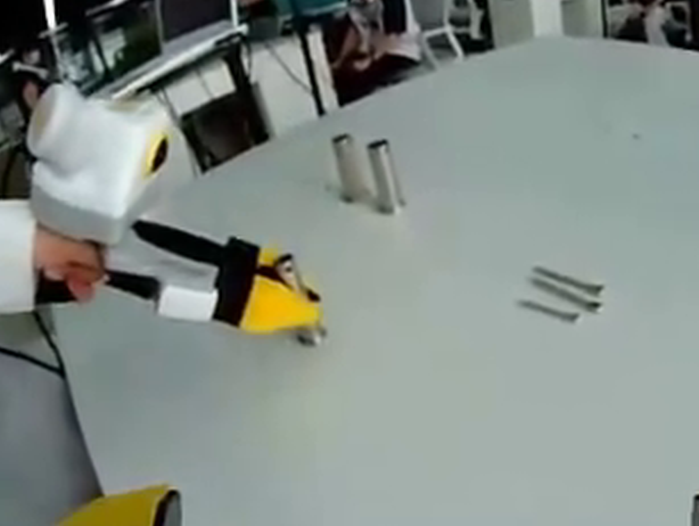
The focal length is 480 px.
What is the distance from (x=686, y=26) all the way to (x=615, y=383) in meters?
4.684

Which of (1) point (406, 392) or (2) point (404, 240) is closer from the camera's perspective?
(1) point (406, 392)

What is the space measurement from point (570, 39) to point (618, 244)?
0.892m

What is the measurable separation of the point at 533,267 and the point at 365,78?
228.0 cm

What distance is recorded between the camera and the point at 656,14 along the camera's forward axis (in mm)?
3097

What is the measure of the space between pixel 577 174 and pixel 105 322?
1.526ft

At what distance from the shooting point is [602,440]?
0.645 feet

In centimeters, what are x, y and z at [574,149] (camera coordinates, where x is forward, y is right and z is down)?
(46.0, 23.4, -12.3)

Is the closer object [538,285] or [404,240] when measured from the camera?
[538,285]

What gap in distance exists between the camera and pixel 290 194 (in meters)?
0.528

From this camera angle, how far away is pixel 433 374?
0.264 metres

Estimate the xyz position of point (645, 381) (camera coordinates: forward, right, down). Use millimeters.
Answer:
(215, 155, 62)

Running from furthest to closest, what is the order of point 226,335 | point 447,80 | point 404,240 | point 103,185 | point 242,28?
point 447,80
point 242,28
point 404,240
point 226,335
point 103,185

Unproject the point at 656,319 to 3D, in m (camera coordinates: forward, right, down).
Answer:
(0.246, 0.183, 0.033)

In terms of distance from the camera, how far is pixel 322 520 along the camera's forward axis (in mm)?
205

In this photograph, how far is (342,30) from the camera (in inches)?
93.87

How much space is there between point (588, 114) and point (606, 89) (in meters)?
0.133

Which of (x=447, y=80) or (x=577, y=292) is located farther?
(x=447, y=80)

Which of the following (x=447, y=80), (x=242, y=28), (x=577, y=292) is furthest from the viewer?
(x=447, y=80)

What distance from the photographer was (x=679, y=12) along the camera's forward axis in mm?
3189

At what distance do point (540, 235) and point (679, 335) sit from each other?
0.140 m

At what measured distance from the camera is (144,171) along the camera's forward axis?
238 millimetres

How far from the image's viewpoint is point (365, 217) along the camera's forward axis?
440 millimetres
